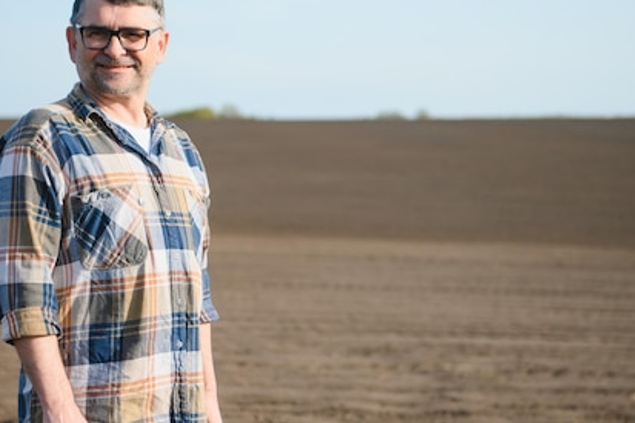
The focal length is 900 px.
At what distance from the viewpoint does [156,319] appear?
2177 mm

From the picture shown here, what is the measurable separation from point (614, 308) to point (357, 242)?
31.0 ft

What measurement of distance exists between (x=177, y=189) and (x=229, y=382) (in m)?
5.11

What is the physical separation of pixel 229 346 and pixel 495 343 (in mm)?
2627

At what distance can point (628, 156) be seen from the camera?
105ft

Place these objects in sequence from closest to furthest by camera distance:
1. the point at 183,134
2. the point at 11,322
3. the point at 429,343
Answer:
the point at 11,322 < the point at 183,134 < the point at 429,343

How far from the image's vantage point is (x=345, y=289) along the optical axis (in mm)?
12518

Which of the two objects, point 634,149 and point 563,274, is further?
point 634,149

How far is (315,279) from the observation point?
13588 mm

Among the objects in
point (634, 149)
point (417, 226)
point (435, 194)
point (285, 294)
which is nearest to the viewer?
point (285, 294)

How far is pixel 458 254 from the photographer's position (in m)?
17.9

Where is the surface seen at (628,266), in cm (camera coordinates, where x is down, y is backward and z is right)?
(98, -1616, 549)

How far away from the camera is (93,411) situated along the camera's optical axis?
2.10 metres

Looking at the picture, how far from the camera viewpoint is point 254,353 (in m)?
8.30

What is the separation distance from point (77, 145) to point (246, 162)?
102 ft

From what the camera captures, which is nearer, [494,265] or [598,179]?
[494,265]

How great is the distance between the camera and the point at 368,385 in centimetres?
723

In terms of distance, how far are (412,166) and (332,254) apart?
14.9 meters

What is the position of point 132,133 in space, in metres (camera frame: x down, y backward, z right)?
(-0.20, -2.27, -0.46)

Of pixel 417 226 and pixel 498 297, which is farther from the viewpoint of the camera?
pixel 417 226

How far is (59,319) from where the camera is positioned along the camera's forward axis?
2.09 metres

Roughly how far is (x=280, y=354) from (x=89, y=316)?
626 cm

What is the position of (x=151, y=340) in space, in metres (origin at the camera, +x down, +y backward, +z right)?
(0.31, -2.17, -0.40)
